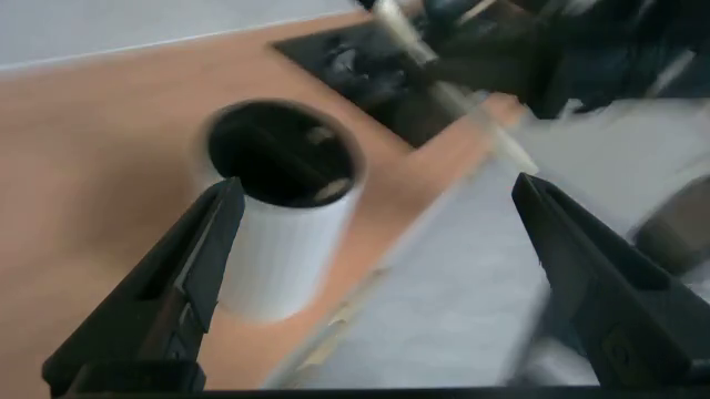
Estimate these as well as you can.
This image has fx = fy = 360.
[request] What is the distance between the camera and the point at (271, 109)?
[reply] approximately 317 mm
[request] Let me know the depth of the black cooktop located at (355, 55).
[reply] approximately 907 mm
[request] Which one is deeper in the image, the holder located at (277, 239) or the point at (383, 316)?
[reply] the point at (383, 316)
